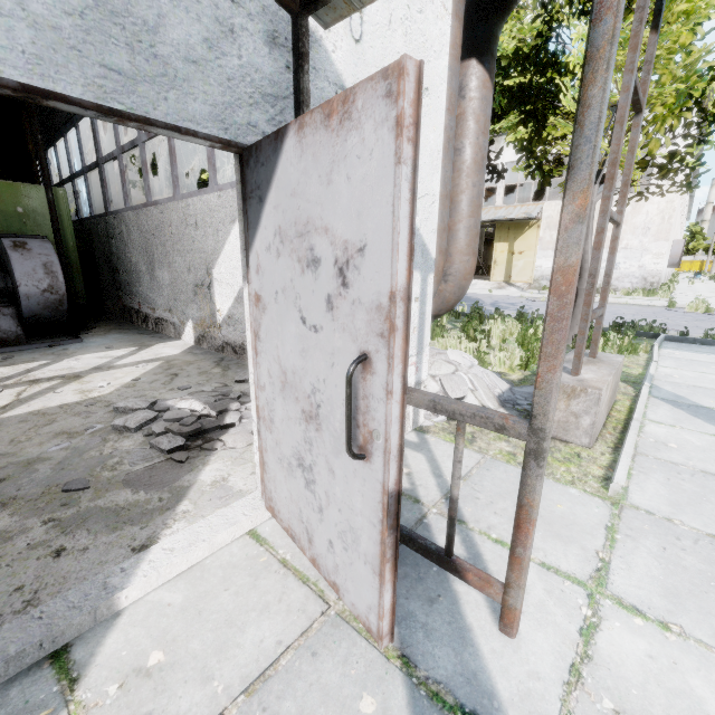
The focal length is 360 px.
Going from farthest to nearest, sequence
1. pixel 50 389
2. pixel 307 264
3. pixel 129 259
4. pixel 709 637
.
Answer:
pixel 129 259 → pixel 50 389 → pixel 709 637 → pixel 307 264

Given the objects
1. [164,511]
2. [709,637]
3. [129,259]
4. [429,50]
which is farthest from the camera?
[129,259]

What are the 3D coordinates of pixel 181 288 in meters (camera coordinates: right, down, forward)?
(-3.38, -1.32, 6.87)

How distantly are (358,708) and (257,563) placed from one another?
0.91m

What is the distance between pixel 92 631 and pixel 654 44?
20.9 feet

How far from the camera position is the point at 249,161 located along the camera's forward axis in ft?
5.94

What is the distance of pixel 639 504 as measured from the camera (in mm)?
2658

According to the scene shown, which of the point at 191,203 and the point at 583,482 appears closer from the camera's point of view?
the point at 583,482

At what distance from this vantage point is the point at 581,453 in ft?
11.1

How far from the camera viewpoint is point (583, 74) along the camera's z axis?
1131 millimetres

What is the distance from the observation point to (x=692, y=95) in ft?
20.3

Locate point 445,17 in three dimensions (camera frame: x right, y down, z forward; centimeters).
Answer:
(72, -279, 293)

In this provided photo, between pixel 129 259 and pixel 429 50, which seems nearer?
pixel 429 50

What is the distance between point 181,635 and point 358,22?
3590mm

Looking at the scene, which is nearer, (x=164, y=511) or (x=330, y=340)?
(x=330, y=340)

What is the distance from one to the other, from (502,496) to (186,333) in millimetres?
6489

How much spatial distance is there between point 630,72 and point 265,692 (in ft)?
15.9

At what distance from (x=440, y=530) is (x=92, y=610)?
1944 mm

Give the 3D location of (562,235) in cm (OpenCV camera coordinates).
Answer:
(72, -43, 125)

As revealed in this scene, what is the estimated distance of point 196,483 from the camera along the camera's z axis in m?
2.68

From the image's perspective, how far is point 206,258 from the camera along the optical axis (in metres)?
6.04

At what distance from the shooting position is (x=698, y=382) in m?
5.43

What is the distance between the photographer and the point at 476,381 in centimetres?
454
